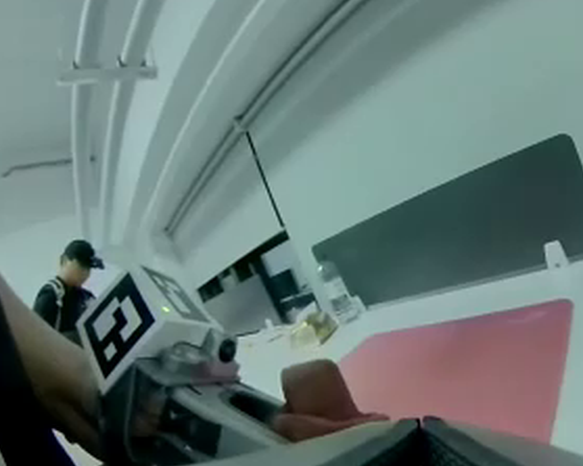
Looking at this photo, is point x=508, y=180 or point x=210, y=61 farther from where the picture was taken?
point x=210, y=61
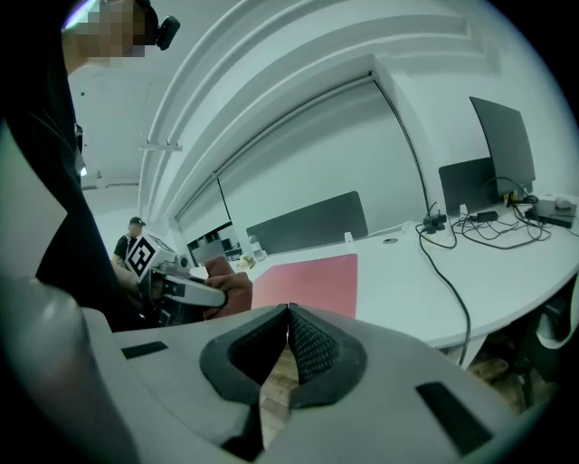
Looking at this photo, is point x=328, y=159 or point x=362, y=249 farther from where the picture was taken?
point x=328, y=159
